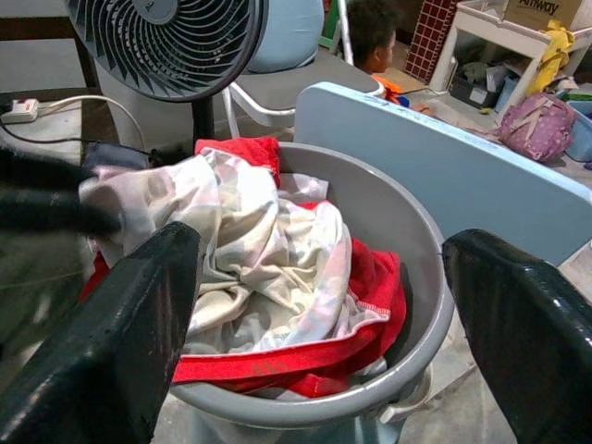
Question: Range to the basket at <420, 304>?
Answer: 15 inches

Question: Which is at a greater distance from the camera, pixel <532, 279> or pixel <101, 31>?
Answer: pixel <101, 31>

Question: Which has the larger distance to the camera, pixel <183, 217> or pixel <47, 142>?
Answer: pixel <47, 142>

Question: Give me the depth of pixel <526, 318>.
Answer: 3 inches

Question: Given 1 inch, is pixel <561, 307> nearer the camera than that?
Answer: nope

